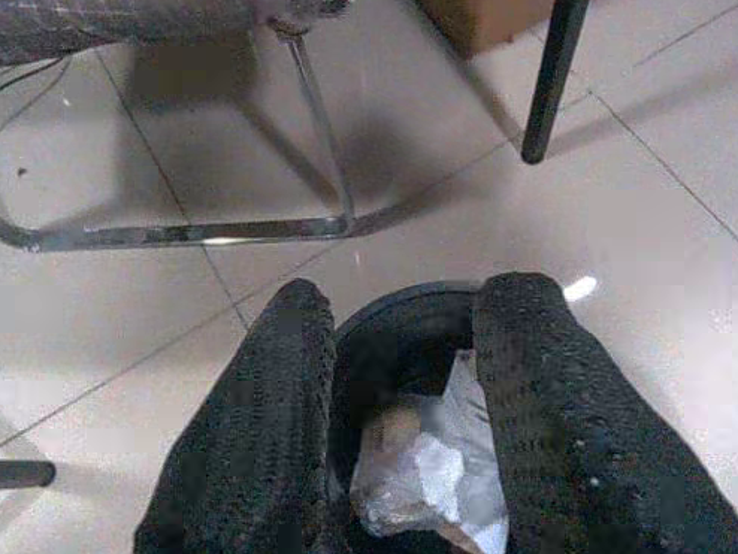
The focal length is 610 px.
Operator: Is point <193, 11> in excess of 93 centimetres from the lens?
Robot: No
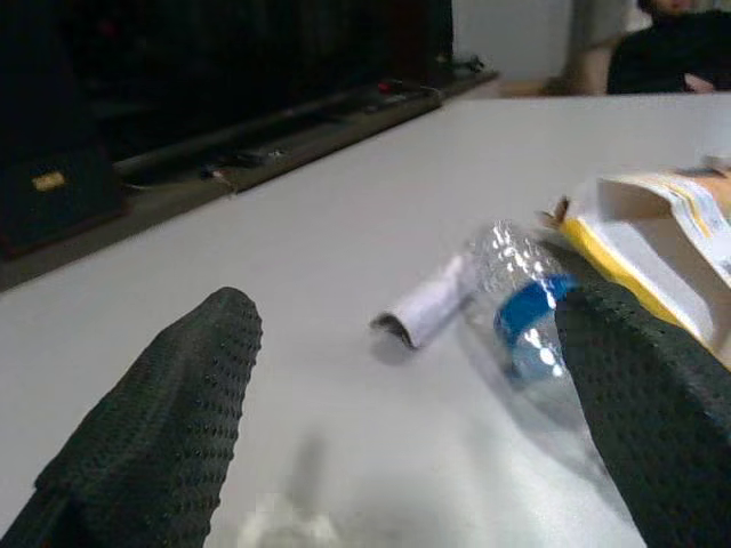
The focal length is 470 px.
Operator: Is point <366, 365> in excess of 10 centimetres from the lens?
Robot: Yes
